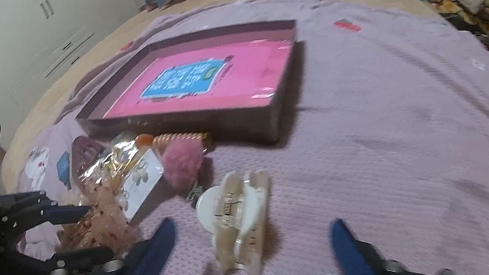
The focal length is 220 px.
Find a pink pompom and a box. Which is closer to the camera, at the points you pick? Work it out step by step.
Pink pompom: at (181, 159), depth ≈ 15.8 cm
Box: at (220, 82), depth ≈ 25.6 cm
Compare the depths: 15.8 < 25.6
Closer to the camera: pink pompom
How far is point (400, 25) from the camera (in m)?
0.300
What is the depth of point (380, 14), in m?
0.348
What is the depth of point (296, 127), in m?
0.189
